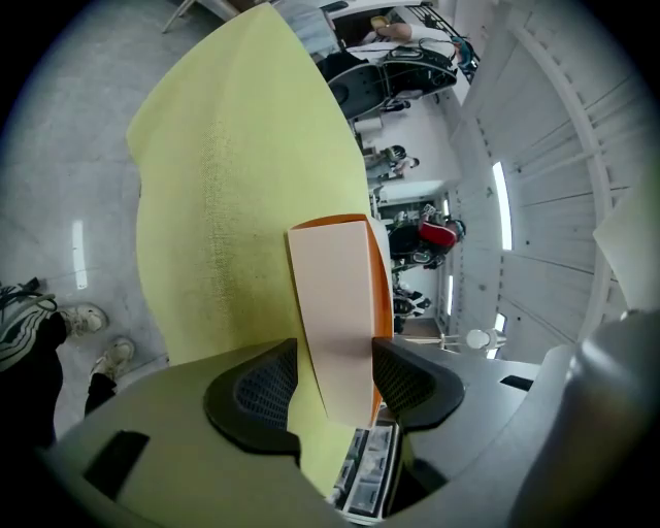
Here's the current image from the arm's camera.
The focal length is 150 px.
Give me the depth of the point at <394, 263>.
~142.0 centimetres.
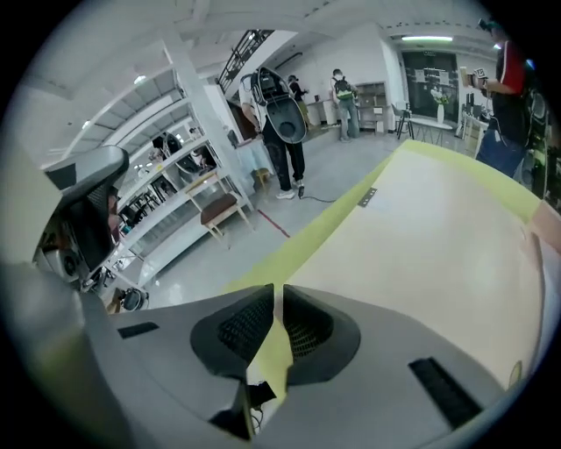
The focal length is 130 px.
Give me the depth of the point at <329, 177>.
~174.0 centimetres.
